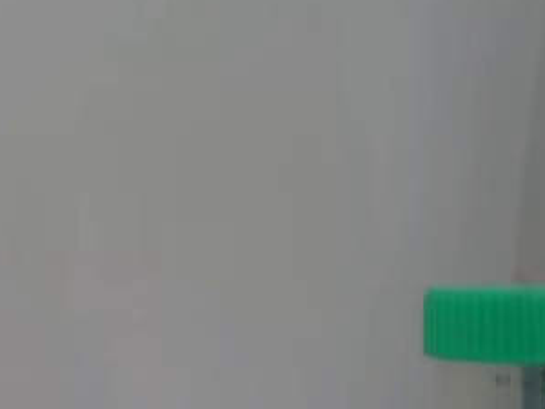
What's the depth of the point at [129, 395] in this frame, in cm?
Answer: 63 centimetres
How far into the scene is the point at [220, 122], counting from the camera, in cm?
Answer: 68 centimetres
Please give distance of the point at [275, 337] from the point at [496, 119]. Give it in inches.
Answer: 14 inches
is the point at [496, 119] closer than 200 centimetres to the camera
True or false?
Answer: true
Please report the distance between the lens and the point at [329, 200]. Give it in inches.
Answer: 31 inches
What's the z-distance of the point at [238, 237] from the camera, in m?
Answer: 0.71 metres
